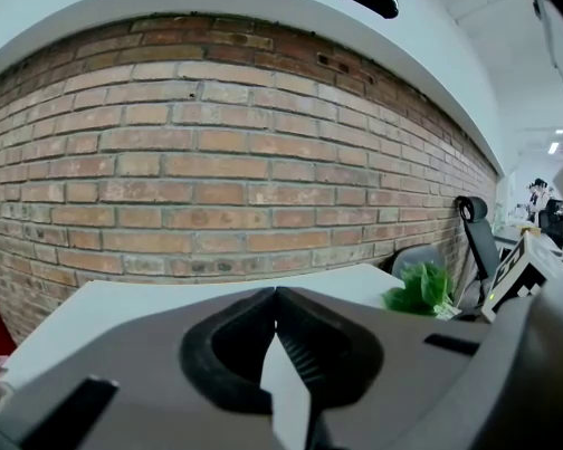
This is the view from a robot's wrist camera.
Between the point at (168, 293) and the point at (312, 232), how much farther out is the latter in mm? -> 127
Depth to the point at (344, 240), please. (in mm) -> 478
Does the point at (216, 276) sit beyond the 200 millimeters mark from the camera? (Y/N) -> Y
